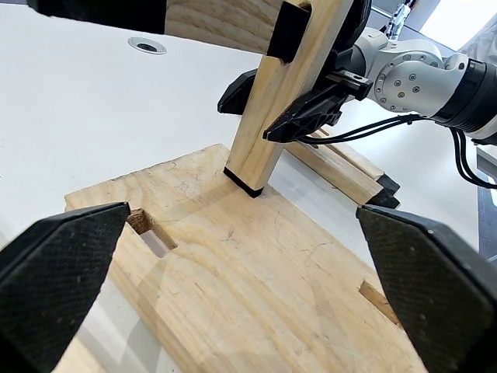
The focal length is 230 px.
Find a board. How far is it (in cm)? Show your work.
Position in the image: (233, 263)
Endpoints: (163, 346), (320, 227)
Apparent size = √((320 - 163)² + (346 - 227)²) = 197 px
Physical size ≈ 14.0 cm
Depth = focal length × physical size / apparent size = 230 × 14.0 / 197 = 16.3 cm
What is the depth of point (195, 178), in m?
0.19
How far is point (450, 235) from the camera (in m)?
0.06
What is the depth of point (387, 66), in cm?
23.8
